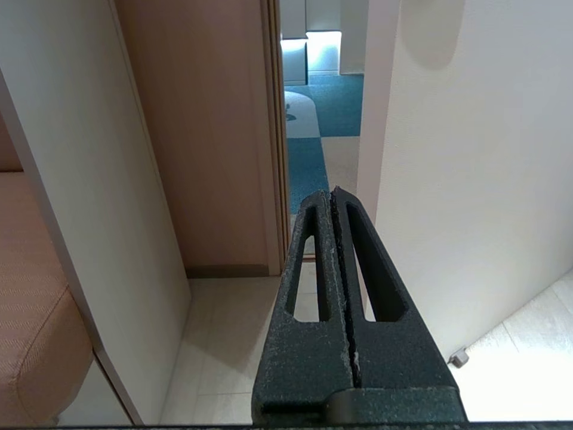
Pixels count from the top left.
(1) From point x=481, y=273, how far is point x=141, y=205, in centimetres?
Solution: 74.0
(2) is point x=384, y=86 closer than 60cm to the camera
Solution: yes
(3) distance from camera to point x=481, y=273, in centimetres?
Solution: 79.3
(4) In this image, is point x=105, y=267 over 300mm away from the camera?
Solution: yes
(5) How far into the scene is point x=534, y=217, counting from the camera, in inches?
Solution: 31.4
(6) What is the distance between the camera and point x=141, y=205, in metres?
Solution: 0.863
